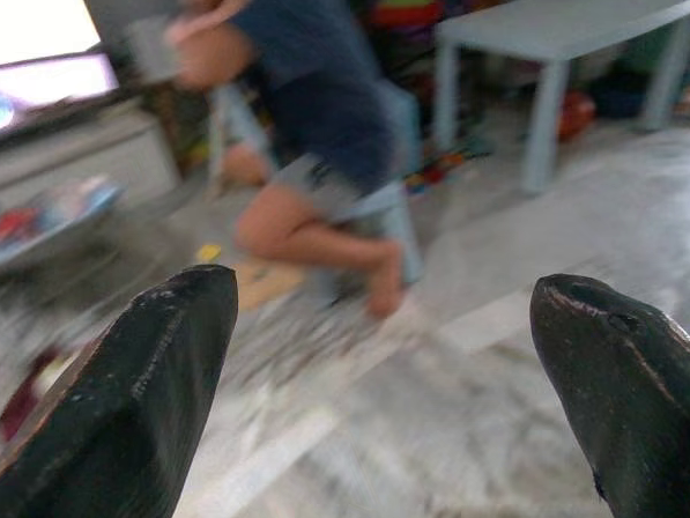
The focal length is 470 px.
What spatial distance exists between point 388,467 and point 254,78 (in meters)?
0.80

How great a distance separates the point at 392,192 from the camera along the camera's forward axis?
1.13 meters

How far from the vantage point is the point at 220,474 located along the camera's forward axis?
91.3 cm

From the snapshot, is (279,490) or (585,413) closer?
(585,413)

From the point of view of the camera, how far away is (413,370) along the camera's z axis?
3.410ft

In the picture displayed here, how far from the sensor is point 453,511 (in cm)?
81.2

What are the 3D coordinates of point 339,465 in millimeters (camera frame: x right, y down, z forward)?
(-11, 396, 897)

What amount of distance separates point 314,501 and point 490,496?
31.6 cm

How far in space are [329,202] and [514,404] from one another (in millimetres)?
568

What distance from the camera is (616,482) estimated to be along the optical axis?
7.2 cm

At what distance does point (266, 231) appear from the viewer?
960 mm

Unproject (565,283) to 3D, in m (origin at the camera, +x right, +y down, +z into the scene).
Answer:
(0.042, 0.005, 0.088)

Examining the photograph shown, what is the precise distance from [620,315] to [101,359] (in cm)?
7.6

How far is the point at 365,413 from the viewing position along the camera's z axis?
97.2cm

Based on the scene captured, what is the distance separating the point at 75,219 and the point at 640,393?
118.4cm

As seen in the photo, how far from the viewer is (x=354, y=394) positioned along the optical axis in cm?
101.0

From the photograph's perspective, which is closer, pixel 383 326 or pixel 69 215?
pixel 383 326

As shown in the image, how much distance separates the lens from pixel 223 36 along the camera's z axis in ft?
2.75

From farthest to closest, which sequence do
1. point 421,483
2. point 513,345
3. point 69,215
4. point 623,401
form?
1. point 69,215
2. point 513,345
3. point 421,483
4. point 623,401

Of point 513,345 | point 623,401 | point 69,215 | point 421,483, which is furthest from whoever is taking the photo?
point 69,215

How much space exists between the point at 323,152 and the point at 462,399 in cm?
59.4

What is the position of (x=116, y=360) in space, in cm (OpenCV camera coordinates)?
(-3.0, 1.3, 6.2)
